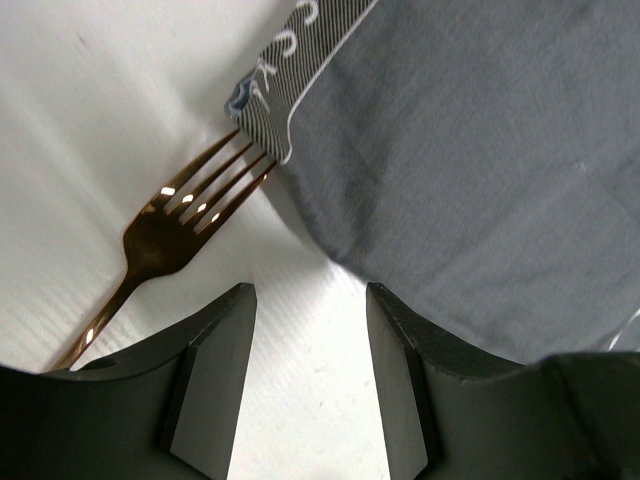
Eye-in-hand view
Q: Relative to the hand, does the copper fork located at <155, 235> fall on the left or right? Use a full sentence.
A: To line up with the copper fork located at <155, 235>, the gripper must shift left.
